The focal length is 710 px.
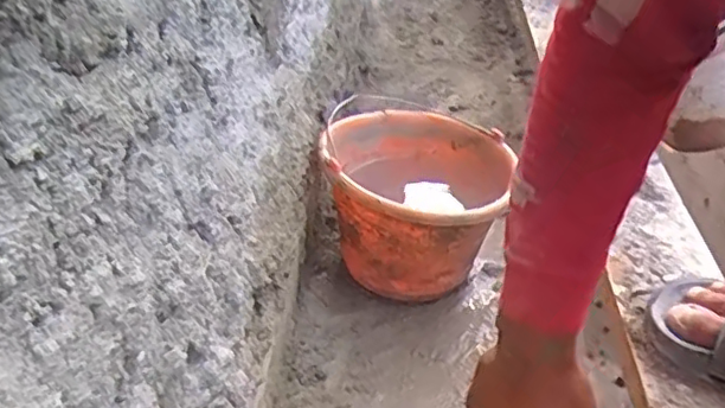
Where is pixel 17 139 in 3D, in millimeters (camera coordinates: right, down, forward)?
(-138, -26, 284)

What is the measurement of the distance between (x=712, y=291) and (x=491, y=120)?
739mm

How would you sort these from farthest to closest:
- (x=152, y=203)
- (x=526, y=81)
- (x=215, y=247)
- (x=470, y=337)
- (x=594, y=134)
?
(x=526, y=81)
(x=470, y=337)
(x=215, y=247)
(x=594, y=134)
(x=152, y=203)

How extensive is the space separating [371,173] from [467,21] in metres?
0.821

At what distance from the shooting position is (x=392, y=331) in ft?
2.645

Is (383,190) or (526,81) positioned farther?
(526,81)

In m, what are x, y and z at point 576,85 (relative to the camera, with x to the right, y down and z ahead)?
(0.133, -0.074, 0.444)

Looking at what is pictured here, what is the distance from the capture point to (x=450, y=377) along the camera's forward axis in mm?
748

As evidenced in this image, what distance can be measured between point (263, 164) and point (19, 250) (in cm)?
37.1

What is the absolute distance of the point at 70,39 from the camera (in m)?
0.326

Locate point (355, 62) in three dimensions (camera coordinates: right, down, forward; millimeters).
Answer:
(-12, -252, 1268)

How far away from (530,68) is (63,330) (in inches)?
48.53

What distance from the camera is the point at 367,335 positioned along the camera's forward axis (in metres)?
0.794

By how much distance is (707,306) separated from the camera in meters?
0.551

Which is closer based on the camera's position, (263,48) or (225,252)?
(225,252)

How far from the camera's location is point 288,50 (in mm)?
756

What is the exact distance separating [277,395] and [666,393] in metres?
0.354

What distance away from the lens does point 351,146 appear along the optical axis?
0.872m

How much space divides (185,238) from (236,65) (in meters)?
0.186

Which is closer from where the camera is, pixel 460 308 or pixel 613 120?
pixel 613 120

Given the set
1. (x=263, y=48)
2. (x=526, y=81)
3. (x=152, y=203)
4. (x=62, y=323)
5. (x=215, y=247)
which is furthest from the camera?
(x=526, y=81)

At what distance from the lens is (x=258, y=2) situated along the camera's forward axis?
0.622 metres

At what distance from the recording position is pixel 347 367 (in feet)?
2.480
